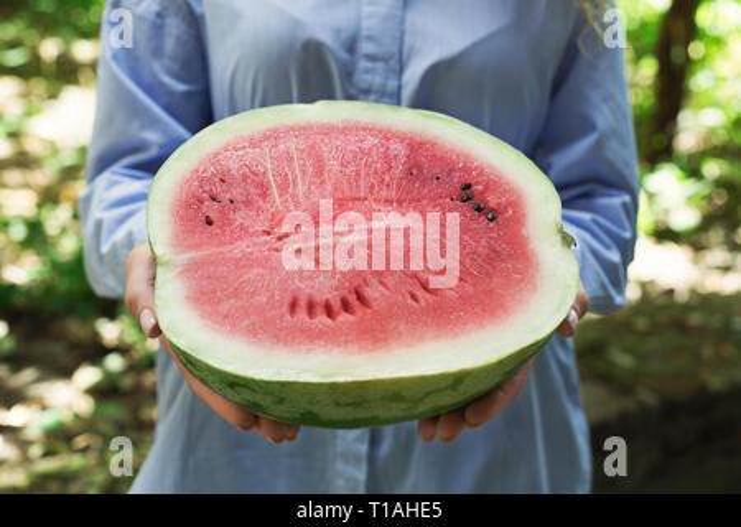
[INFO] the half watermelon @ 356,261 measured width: 30.0 cm
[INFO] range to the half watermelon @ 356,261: 76.2 cm
